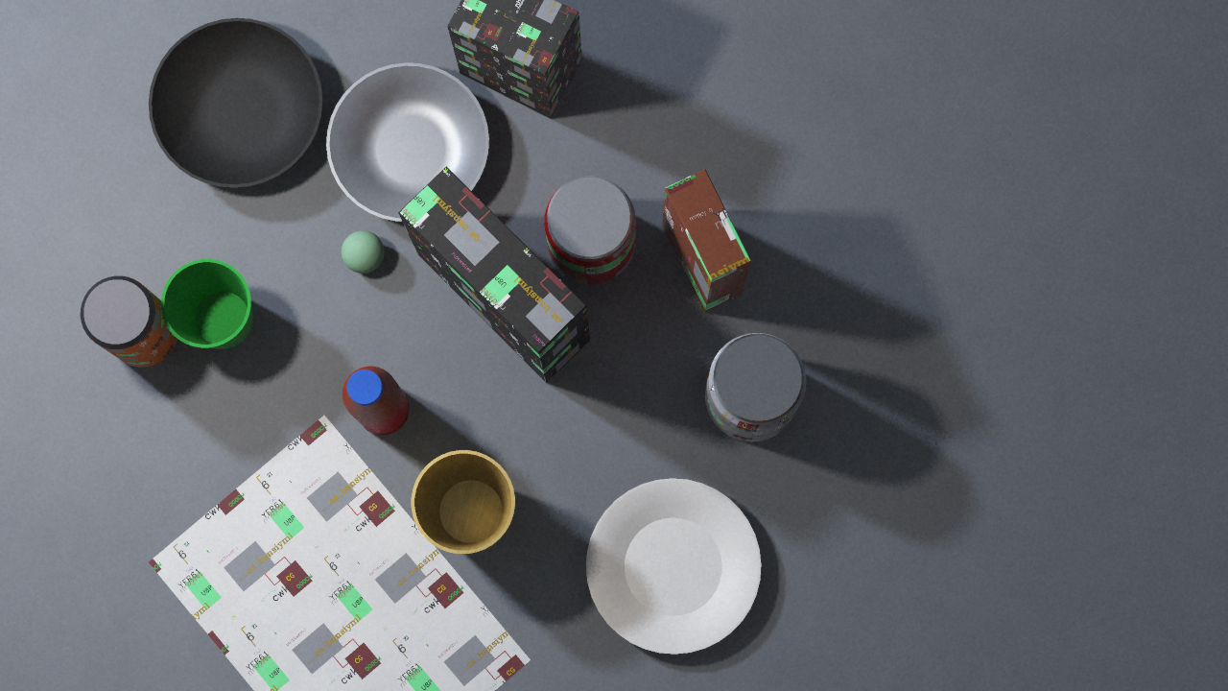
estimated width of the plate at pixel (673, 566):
0.5ft
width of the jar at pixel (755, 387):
0.3ft
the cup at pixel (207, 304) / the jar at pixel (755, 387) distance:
1.7ft
